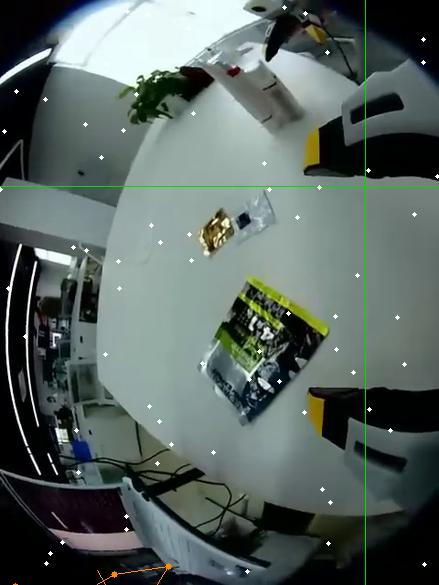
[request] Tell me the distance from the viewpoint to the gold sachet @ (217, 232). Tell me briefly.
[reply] The gold sachet @ (217, 232) sits about 30.1 cm away.
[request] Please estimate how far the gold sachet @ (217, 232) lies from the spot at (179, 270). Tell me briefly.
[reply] Close to 10.6 cm.
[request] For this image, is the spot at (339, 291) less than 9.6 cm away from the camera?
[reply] nope
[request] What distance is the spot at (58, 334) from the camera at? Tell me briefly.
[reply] 328.3 cm or so.
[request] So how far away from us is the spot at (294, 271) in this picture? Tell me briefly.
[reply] 20.3 cm from the camera.
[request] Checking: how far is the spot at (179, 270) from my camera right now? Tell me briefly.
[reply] Approximately 35.7 cm.
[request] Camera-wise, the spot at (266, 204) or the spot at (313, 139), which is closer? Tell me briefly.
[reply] I'd say the spot at (313, 139).
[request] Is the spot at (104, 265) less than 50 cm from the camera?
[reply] nope
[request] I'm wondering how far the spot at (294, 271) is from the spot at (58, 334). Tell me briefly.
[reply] roughly 504.0 cm
